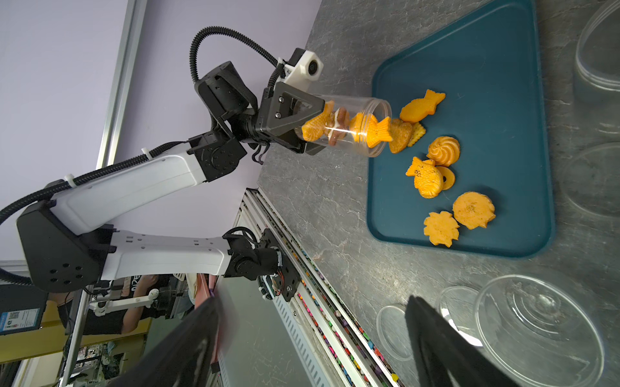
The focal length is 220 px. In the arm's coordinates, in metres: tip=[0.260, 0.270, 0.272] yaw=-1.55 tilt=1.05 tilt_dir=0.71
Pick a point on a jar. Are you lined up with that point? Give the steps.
Jar: pixel (352, 124)
Where the gripper would land, going straight down: (472, 275)
Offset right in the image ≈ -0.058 m
Offset up in the image ≈ 0.158 m
Image right, in the arm's axes = (cos(yaw), sin(yaw)) = (cos(-1.55), sin(-1.55)) = (0.021, -1.000)
Image up, in the arm's axes = (-sin(yaw), cos(yaw)) = (1.000, 0.021)
Move = offset right × image right + offset up × image up = -0.058 × (0.021, -1.000) + 0.158 × (1.000, 0.021) = (0.157, 0.061) m
Goal = tip + move = (0.260, 0.270) + (0.157, 0.061) = (0.417, 0.331) m
Distance to move = √(0.157² + 0.061²) = 0.168 m
Lined up (within 0.02 m)? 0.168 ≥ 0.02, so no
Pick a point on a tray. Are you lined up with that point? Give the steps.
Tray: pixel (476, 61)
Where the gripper would land, going straight down: (472, 275)
Offset right in the image ≈ 0.048 m
Offset up in the image ≈ 0.261 m
Image right, in the arm's axes = (cos(yaw), sin(yaw)) = (cos(-1.55), sin(-1.55)) = (0.021, -1.000)
Image up, in the arm's axes = (-sin(yaw), cos(yaw)) = (1.000, 0.021)
Move = offset right × image right + offset up × image up = 0.048 × (0.021, -1.000) + 0.261 × (1.000, 0.021) = (0.262, -0.043) m
Goal = tip + move = (0.260, 0.270) + (0.262, -0.043) = (0.522, 0.227) m
Distance to move = √(0.262² + (-0.043)²) = 0.266 m
Lined up (within 0.02 m)? 0.266 ≥ 0.02, so no
